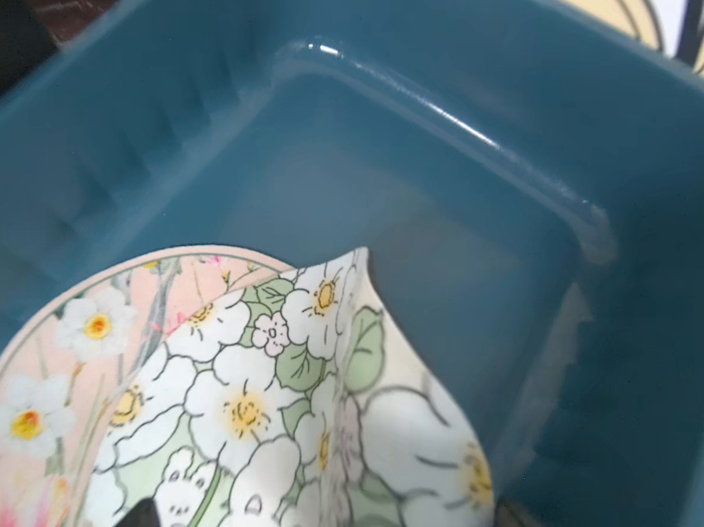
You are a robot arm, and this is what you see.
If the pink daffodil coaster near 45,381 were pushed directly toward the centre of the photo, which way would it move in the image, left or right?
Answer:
Right.
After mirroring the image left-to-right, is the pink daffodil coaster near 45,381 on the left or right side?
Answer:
Right.
